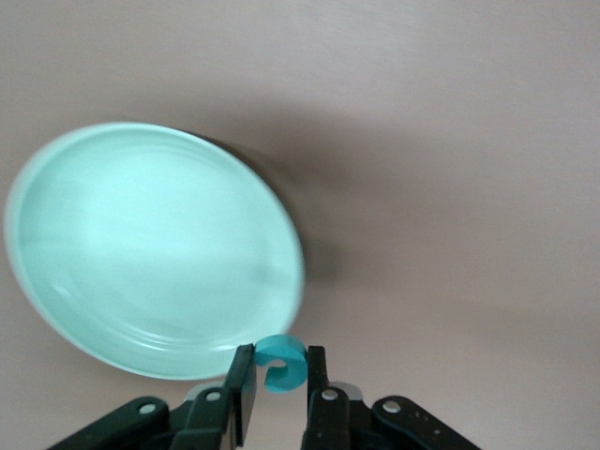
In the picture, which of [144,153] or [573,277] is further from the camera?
[573,277]

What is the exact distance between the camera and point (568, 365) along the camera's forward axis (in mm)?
303

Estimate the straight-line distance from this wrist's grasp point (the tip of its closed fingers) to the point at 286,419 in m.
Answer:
0.210

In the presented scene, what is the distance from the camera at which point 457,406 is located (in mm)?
326

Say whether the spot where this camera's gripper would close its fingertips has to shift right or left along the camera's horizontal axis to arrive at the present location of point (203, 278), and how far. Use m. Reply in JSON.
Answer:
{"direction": "left", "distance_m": 0.065}

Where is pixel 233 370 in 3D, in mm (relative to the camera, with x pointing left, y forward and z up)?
(26, 136, -53)

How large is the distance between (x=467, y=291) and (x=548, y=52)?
0.547 ft

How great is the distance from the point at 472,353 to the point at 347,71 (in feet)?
0.802

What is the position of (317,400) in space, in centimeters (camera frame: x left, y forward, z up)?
(-0.5, 11.4, -5.4)

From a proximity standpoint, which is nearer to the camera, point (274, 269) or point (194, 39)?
point (194, 39)

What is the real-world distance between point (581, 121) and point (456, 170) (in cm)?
8.0

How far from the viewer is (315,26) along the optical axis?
0.211 metres

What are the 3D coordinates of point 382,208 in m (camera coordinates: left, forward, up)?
(-0.056, 0.254, 0.014)

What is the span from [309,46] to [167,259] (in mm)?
177

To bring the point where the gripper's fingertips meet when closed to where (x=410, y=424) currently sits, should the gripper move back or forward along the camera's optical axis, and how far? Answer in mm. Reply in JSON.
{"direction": "back", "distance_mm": 64}

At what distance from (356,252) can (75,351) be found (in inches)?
10.22

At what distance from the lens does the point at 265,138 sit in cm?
23.8

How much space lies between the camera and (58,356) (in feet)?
1.045

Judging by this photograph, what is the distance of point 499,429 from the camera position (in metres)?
0.336

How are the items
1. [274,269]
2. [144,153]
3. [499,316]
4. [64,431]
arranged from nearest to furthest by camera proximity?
[144,153] < [274,269] < [499,316] < [64,431]

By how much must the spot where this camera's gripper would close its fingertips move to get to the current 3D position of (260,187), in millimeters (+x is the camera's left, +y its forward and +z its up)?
(16, 63, 88)

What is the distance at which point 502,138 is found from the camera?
232mm

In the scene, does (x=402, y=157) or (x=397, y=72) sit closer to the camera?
(x=397, y=72)

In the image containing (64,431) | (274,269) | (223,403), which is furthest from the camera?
(64,431)

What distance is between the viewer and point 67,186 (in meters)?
0.244

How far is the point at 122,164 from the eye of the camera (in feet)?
0.791

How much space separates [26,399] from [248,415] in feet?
1.054
